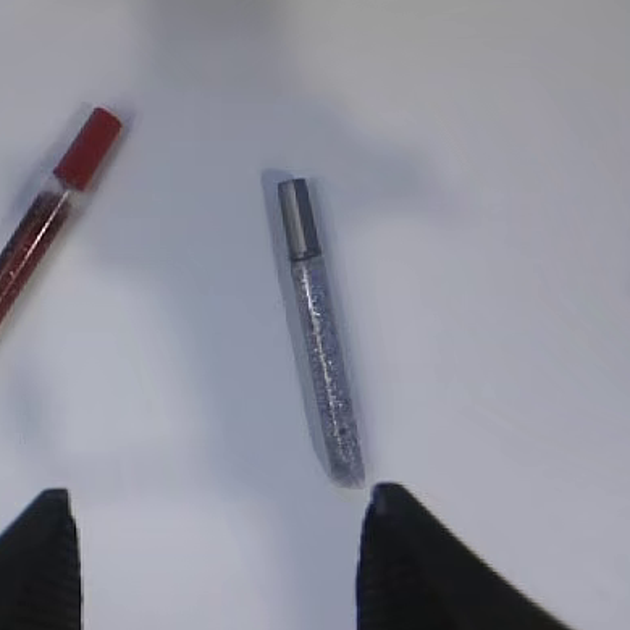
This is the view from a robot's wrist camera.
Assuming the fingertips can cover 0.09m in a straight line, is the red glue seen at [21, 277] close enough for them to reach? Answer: No.
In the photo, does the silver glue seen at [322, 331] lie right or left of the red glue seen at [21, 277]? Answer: Right.
